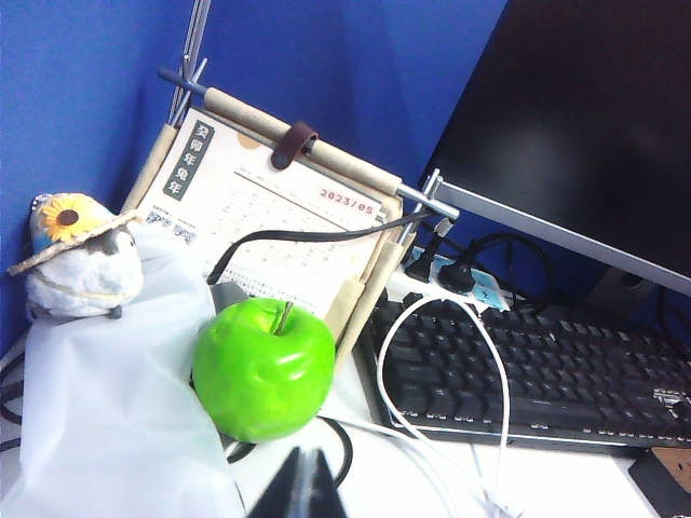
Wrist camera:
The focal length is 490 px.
What's the difference between how far pixel 238,36 is and how far the green apple at 263,367 is from the camera?
Answer: Roughly 9.3 inches farther from the camera.
Estimate the distance between the camera and pixel 654,439.
Answer: It's 16.9 inches away.
Pixel 396,81 or pixel 599,171: which one is farther away from the camera?
Answer: Pixel 396,81 is farther.
how far between the green apple at 263,367 and pixel 663,324
Answer: Estimated: 20.4 inches.
how far past pixel 557,101 is pixel 663,324, depth-wise
Answer: Around 7.6 inches deeper.
How far from the camera would you say pixel 534,337 is?
Answer: Depth: 18.3 inches.
